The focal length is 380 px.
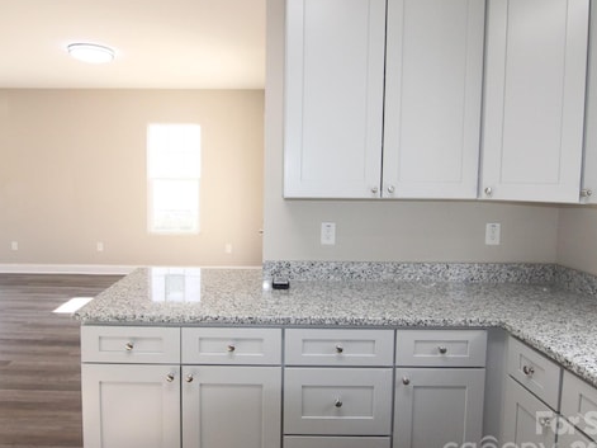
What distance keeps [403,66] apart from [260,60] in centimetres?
292

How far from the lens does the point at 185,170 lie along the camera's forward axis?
5544 millimetres

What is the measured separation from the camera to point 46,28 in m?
3.19

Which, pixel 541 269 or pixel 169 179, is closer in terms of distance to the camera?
pixel 541 269

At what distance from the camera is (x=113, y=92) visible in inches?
209

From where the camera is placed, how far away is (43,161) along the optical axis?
5283mm

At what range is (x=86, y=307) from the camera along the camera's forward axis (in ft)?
4.75

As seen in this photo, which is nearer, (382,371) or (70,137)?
(382,371)

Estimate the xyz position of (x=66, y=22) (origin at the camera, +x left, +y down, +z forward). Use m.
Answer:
(2.01, -1.75, 3.05)

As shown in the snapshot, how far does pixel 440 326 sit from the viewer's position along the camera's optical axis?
1.55 m

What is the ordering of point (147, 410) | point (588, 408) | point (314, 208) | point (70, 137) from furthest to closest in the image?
point (70, 137)
point (314, 208)
point (147, 410)
point (588, 408)

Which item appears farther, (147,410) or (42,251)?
(42,251)

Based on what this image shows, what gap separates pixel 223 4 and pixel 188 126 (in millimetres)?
2812

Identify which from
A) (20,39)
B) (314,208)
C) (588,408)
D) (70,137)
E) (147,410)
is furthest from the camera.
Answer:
(70,137)

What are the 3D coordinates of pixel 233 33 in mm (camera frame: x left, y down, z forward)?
(614, -1784, 3464)

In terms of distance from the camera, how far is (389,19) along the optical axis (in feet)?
5.48

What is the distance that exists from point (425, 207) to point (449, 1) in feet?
3.19

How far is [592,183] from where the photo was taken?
5.13ft

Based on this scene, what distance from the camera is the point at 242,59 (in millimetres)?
4163

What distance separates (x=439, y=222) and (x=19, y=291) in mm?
5009

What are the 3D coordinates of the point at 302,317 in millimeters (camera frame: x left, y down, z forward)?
(-9, 361, 1480)

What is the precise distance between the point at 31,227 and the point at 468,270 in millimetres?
5919

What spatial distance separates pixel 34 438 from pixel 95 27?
3.19m
